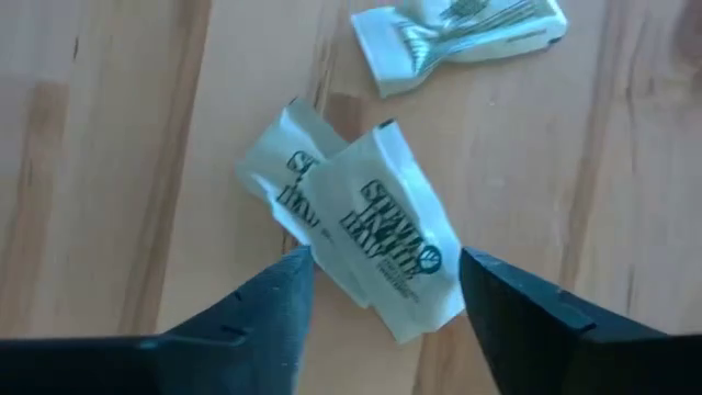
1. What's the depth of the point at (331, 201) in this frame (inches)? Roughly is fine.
Approx. 5 in
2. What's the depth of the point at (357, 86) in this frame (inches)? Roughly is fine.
Approx. 5 in
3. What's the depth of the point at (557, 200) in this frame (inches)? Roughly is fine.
Approx. 4 in
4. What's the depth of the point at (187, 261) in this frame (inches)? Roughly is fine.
Approx. 5 in
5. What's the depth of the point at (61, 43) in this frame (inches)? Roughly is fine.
Approx. 5 in
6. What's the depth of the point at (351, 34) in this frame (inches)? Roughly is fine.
Approx. 5 in
